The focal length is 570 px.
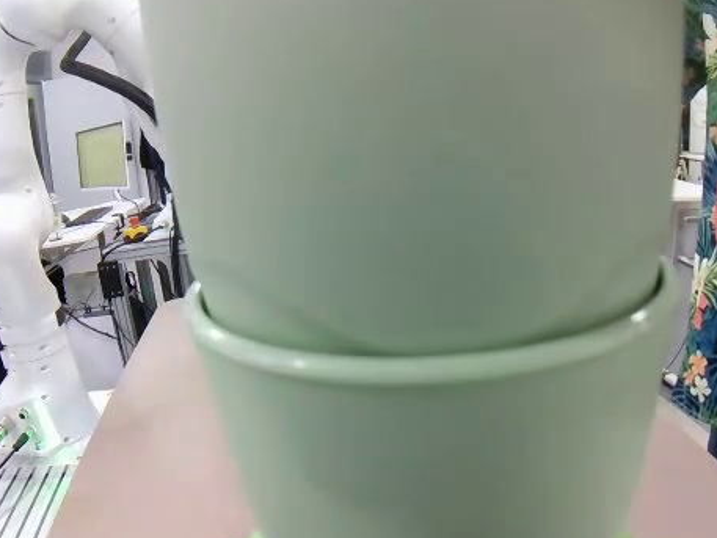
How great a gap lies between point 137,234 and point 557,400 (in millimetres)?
2265

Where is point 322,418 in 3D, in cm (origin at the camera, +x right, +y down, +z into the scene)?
(-0.4, 1.8, 6.7)

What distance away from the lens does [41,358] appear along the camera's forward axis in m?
0.803

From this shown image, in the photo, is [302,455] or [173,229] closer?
[302,455]

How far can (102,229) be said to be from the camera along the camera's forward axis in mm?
2216

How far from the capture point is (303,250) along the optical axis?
0.203ft

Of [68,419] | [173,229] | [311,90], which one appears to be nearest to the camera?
[311,90]

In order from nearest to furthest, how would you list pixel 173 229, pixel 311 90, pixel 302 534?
1. pixel 311 90
2. pixel 302 534
3. pixel 173 229

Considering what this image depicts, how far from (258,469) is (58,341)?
35.11 inches

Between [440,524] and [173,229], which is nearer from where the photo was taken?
[440,524]

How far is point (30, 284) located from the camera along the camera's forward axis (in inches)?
30.32

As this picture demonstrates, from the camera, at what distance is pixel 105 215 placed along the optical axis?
8.131 ft

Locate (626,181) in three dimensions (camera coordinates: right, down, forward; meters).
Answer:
(0.030, -0.011, 0.060)

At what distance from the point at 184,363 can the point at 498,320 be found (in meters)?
0.749

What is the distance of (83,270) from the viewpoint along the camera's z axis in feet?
7.458

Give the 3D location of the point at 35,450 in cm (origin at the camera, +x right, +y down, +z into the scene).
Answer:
(-54.6, 28.8, 81.7)

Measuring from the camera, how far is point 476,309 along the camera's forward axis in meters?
0.061

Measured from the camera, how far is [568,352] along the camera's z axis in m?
0.062

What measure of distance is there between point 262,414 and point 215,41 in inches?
1.81

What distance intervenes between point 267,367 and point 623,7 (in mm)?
58

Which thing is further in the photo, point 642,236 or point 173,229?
point 173,229

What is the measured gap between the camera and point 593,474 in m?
0.070
